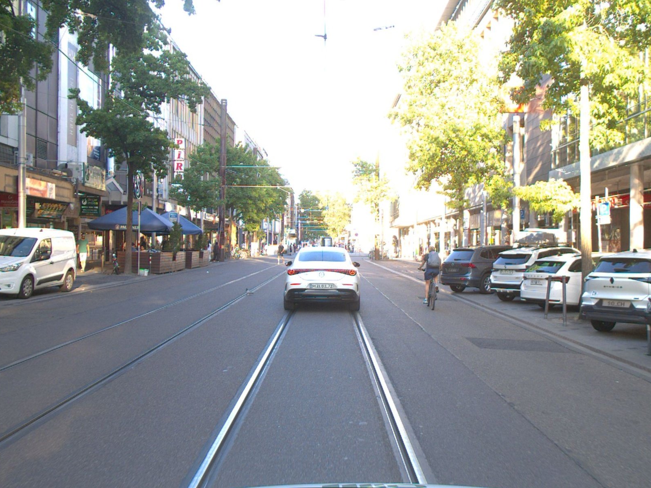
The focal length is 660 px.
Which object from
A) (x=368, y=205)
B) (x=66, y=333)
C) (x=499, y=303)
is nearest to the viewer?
(x=66, y=333)

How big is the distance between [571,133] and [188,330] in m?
19.0

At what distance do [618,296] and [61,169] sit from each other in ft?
86.7

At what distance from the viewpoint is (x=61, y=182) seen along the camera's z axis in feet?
88.1

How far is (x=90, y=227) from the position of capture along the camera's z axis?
3346 cm

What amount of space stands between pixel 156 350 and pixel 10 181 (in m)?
15.7

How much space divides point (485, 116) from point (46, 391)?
26.4m

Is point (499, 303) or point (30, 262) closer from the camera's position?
point (30, 262)

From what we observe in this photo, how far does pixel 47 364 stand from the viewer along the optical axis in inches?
335

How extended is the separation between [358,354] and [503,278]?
37.8 ft

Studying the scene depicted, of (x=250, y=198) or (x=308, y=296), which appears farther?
(x=250, y=198)

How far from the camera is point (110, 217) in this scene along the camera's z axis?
34.1m

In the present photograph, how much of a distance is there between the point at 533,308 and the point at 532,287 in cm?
93

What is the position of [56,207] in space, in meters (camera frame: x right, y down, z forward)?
(-12.67, -1.65, 31.24)

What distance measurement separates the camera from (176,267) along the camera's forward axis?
116ft

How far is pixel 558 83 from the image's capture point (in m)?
15.4

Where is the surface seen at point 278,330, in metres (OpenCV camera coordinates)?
(-0.84, 1.47, 11.76)

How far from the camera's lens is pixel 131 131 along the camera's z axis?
1141 inches

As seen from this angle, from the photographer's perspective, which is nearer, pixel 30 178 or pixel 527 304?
pixel 527 304

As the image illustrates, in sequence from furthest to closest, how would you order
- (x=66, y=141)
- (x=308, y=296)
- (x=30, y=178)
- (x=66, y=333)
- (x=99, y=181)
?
(x=66, y=141) → (x=99, y=181) → (x=30, y=178) → (x=308, y=296) → (x=66, y=333)

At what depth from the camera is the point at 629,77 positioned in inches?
553

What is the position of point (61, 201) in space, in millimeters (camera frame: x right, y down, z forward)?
(-10731, -1645, 26906)

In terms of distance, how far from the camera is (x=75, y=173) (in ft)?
105
